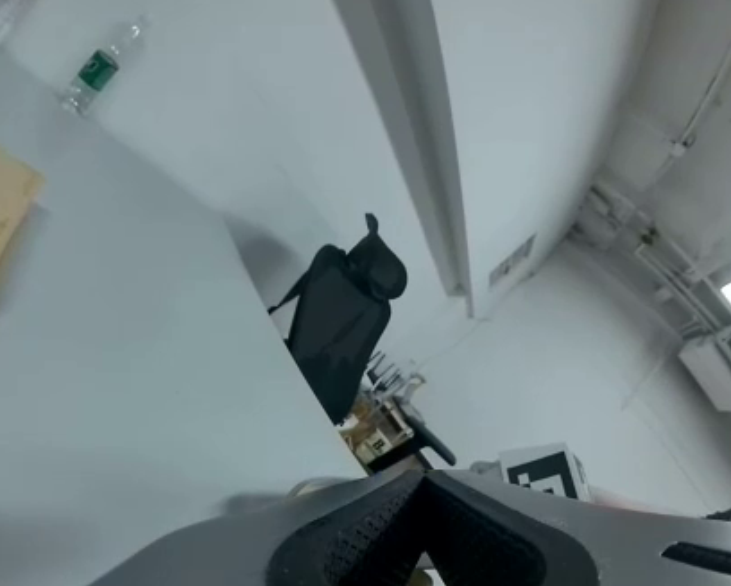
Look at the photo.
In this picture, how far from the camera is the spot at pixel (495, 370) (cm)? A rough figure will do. 243 cm
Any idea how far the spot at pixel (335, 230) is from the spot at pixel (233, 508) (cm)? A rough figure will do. 101 cm
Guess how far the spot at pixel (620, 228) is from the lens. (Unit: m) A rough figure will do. 1.88 m
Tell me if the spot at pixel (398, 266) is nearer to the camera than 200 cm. yes
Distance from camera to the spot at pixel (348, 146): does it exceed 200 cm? no
